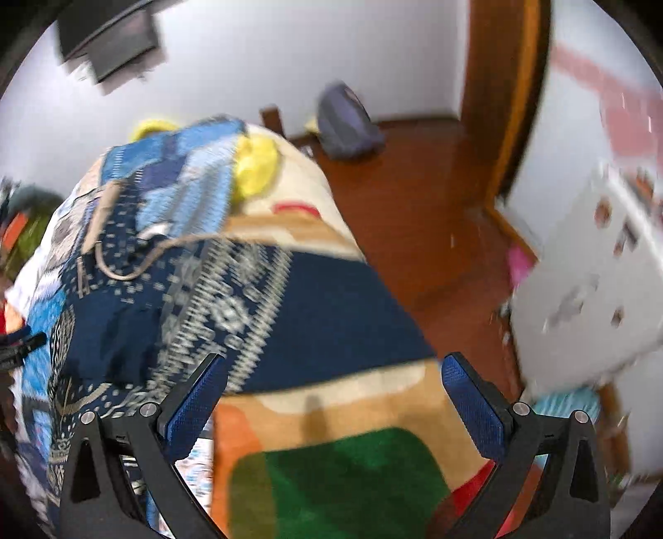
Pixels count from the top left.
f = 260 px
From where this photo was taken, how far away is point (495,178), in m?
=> 0.828 m
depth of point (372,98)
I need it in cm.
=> 135.8 cm
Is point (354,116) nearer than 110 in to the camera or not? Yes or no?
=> yes
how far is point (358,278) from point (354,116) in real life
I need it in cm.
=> 129.1 cm
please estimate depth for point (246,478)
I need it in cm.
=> 14.1 cm
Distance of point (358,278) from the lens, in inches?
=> 10.8 in
